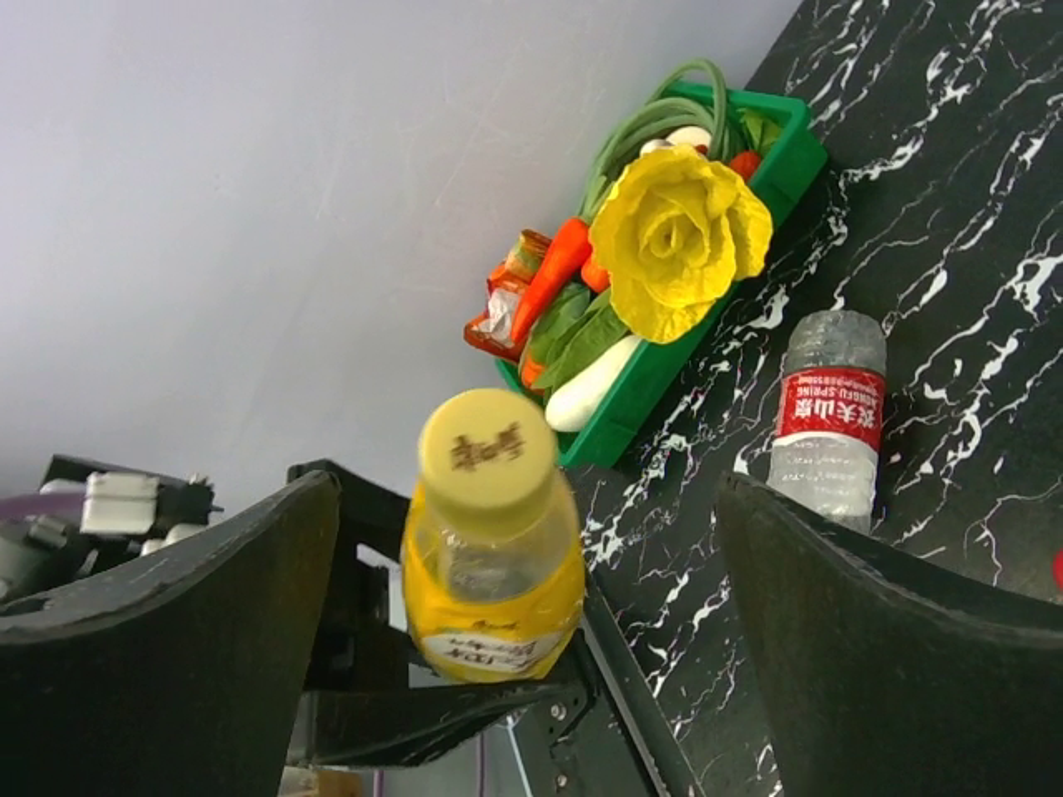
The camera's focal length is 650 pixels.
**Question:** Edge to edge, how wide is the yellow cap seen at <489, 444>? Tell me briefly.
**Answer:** About 0.029 meters.

